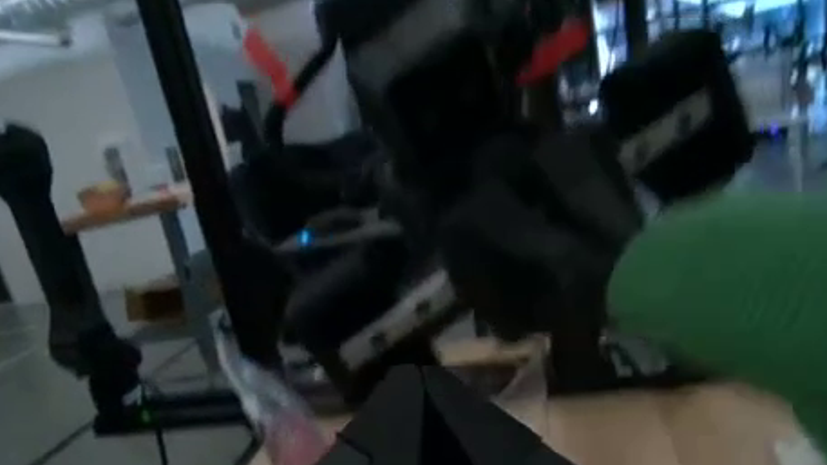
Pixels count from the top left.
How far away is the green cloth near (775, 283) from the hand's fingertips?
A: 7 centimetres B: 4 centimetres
A

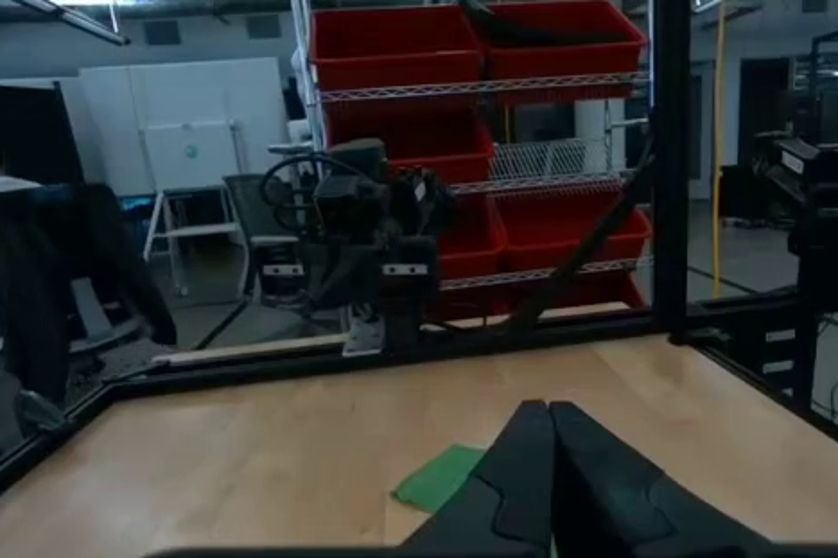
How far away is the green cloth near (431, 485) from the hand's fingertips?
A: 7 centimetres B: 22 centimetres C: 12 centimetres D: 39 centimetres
D

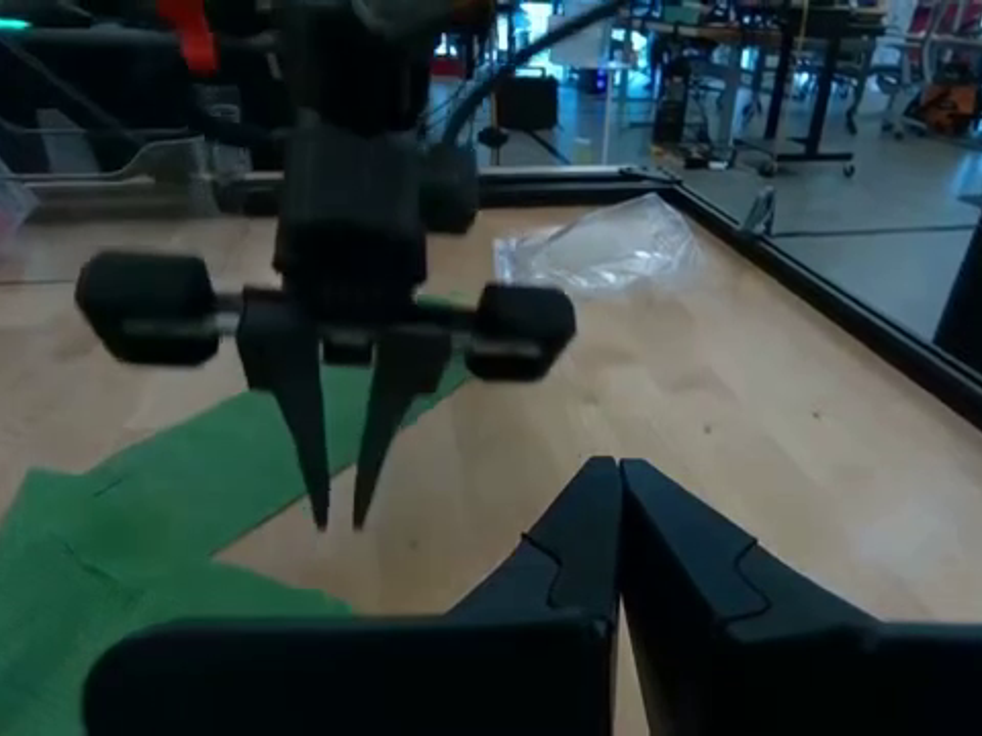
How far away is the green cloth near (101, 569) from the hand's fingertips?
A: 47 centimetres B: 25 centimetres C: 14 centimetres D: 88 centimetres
B

